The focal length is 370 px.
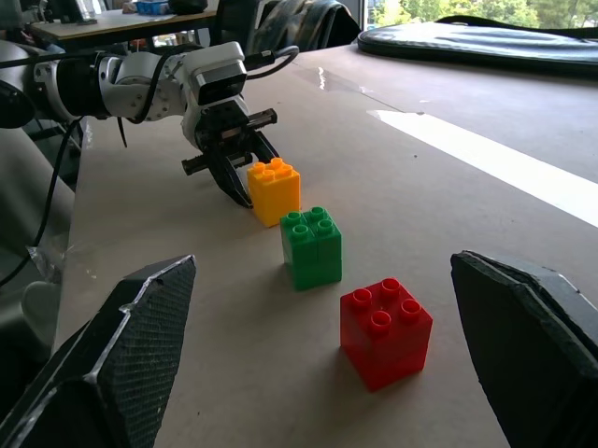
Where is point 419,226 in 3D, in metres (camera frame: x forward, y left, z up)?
(0.269, -0.092, -0.002)

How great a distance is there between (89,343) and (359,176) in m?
0.30

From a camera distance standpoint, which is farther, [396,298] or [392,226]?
[392,226]

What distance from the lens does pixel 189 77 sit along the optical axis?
0.29 metres

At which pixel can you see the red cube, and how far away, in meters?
(386, 331), 0.156 meters

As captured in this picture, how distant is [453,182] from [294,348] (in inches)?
8.03

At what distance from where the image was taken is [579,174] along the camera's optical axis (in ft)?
0.99

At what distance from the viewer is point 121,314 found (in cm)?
6.7

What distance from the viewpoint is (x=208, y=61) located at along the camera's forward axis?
11.45 inches

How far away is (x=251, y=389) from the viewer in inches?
7.10

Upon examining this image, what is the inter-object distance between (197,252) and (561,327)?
0.24 m

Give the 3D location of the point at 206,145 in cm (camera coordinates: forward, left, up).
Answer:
(32.3, 7.6, 6.9)

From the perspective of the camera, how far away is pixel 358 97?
0.51m

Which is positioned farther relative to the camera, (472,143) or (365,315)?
(472,143)

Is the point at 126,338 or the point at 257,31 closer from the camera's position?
the point at 126,338

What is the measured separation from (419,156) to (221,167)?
0.612 ft

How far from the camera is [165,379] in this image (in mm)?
79

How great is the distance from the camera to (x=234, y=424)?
0.17 m
